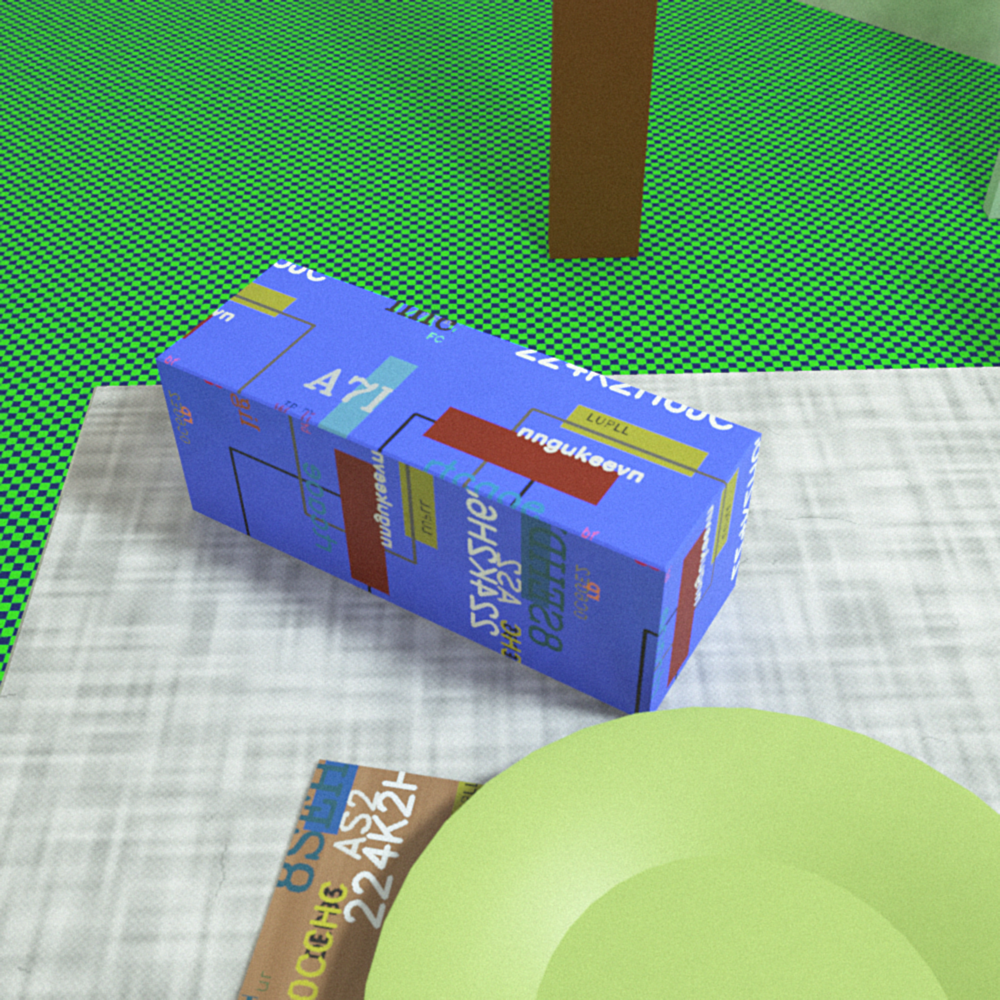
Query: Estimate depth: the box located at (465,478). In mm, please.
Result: 388
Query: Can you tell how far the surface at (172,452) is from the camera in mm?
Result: 505
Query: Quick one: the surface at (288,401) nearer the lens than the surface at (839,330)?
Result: Yes.
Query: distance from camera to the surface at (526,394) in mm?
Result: 415
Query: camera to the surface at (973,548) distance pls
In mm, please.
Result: 464
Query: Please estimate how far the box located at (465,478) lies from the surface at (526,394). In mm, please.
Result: 43
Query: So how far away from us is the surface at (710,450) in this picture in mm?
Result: 395
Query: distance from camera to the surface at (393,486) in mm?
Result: 404
